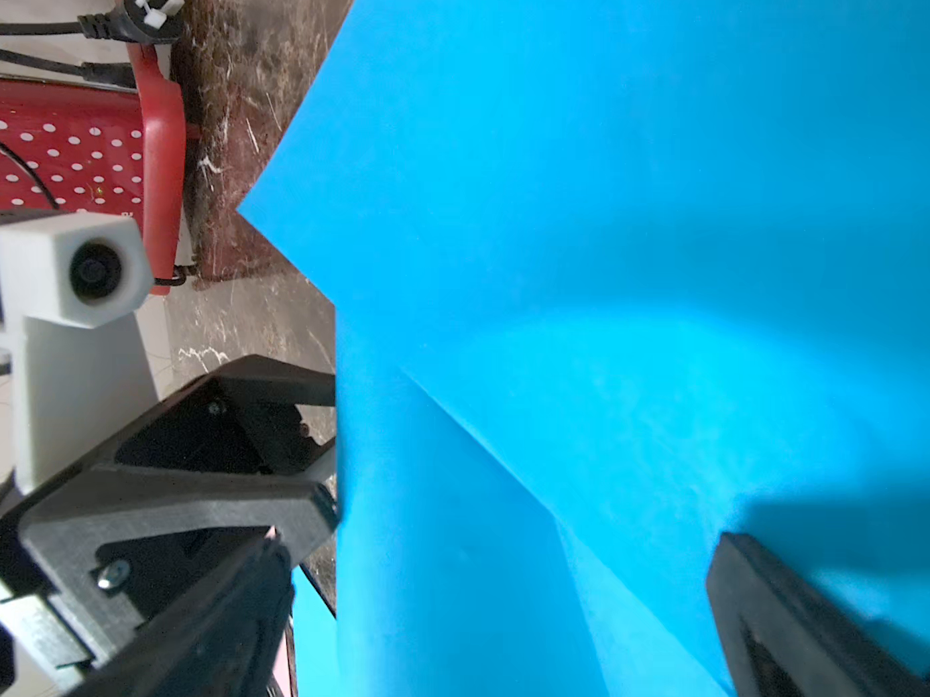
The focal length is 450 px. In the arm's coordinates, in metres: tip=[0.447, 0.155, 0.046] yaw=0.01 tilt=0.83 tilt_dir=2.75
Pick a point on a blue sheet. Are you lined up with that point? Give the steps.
Blue sheet: at (872, 348)
Spot straight below the gripper: (563, 515)
Offset right in the picture ≈ 0.051 m
Offset up in the picture ≈ 0.047 m
Picture right, in the arm's axes = (cos(yaw), sin(yaw)) = (cos(0.01), sin(0.01)) = (1.000, 0.010)
Picture up, in the arm's axes = (-sin(yaw), cos(yaw)) = (-0.010, 1.000)
Move = offset right × picture right + offset up × picture up = 0.051 × (1.000, 0.010) + 0.047 × (-0.010, 1.000) = (0.051, 0.048) m
Target = tip + move = (0.447, 0.155) + (0.051, 0.048) = (0.498, 0.203) m
Distance to move = √(0.051² + 0.048²) = 0.070 m
Lined up (within 0.02 m)? 0.070 ≥ 0.02, so no
